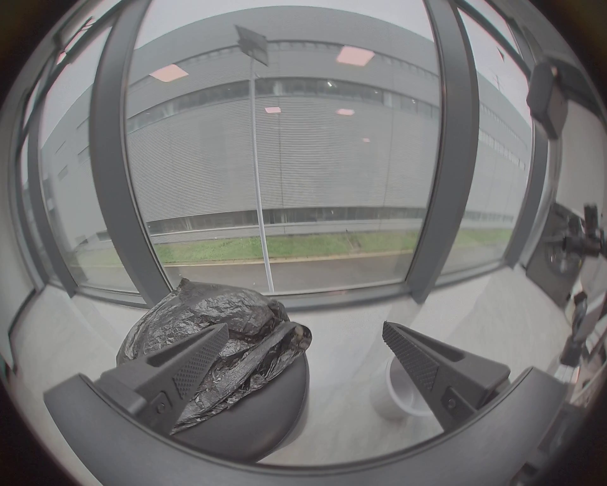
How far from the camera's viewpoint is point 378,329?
2.219 ft

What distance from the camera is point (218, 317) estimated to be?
0.745 feet

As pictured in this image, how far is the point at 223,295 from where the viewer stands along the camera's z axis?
0.261 metres

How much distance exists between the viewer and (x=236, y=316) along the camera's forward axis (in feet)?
0.751

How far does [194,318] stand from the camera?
22.5 cm
